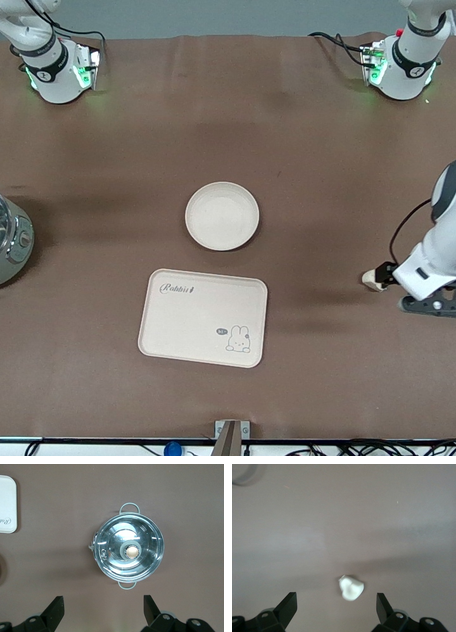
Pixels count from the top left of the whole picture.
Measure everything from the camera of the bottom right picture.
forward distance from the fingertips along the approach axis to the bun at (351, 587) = 6.1 inches
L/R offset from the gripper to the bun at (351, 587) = Right: 1.0 inches
